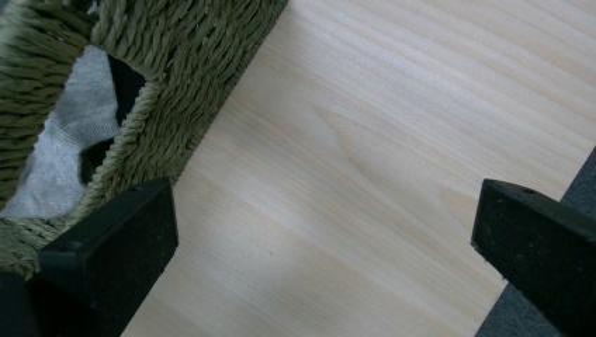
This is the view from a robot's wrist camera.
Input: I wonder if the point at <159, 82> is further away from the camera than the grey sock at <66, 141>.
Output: No
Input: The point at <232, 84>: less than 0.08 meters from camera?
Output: No
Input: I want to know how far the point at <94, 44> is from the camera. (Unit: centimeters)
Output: 8.5 centimeters
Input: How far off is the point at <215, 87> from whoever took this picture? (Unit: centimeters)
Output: 16.4 centimeters
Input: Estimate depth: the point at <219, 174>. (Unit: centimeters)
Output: 18.8 centimeters
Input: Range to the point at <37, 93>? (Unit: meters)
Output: 0.077 meters
